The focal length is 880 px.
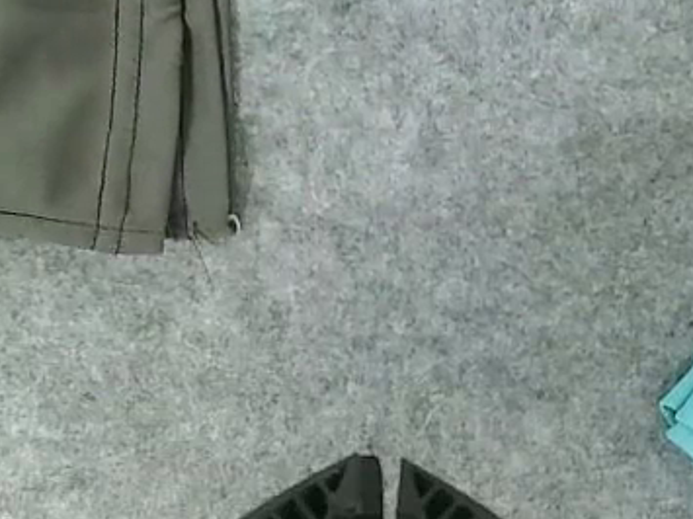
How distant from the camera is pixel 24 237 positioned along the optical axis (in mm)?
271

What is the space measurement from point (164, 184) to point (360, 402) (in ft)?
0.29

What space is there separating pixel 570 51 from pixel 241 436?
0.515 feet

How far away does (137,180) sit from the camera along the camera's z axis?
272 mm

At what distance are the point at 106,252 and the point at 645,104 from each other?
0.563 feet

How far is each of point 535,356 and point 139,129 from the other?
0.453ft

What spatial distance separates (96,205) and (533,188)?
132 millimetres

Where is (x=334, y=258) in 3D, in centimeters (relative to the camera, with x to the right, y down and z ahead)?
(-0.4, 0.0, 27.3)

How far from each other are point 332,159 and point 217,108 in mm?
37

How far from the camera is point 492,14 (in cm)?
27.7

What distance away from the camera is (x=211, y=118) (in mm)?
273

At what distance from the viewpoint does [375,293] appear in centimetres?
27.3

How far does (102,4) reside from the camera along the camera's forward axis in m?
0.27

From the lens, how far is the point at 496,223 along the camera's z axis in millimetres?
274

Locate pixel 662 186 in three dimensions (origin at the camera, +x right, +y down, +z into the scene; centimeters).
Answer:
(10.1, -2.4, 27.6)

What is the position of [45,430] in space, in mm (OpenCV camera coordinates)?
(-89, 51, 269)

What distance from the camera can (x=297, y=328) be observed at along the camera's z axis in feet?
0.89

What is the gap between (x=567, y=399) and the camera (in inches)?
10.74
